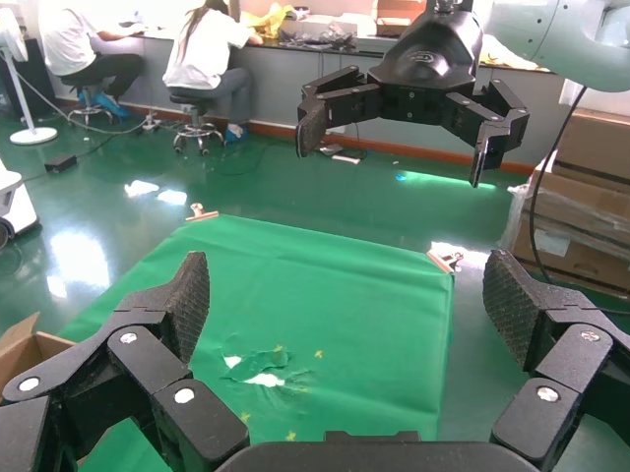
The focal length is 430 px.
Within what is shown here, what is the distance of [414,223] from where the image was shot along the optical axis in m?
2.488

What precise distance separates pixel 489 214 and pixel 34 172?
3.037m

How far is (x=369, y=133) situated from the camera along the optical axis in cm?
338.0

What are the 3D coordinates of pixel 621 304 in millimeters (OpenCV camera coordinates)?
(1288, 288, 1761)

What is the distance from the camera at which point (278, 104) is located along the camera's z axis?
138.76 inches

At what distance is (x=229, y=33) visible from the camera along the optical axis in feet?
10.195

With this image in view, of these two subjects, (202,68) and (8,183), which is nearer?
(8,183)

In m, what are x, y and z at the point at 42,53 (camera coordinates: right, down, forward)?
(-2.385, -1.602, 3.773)

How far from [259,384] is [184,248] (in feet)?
1.248

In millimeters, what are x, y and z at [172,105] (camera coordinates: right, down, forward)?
(-1278, -1173, 3871)

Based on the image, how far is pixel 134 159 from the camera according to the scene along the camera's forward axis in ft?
10.560

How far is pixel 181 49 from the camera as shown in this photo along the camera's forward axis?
306.0 centimetres

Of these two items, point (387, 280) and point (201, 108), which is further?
point (201, 108)

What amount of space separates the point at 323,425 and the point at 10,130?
4.203 m

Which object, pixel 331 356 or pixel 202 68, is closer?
pixel 331 356

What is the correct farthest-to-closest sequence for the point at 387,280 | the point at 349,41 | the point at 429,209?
the point at 349,41 → the point at 429,209 → the point at 387,280

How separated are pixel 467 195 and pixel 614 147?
49.71 inches

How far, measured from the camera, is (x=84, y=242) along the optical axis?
89.55 inches

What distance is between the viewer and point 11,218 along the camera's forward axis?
7.275 feet

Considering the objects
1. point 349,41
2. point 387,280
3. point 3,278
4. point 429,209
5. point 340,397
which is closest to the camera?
point 340,397

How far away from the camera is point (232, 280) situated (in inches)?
31.10

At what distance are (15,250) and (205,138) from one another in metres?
1.709

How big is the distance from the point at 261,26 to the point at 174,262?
2974 millimetres
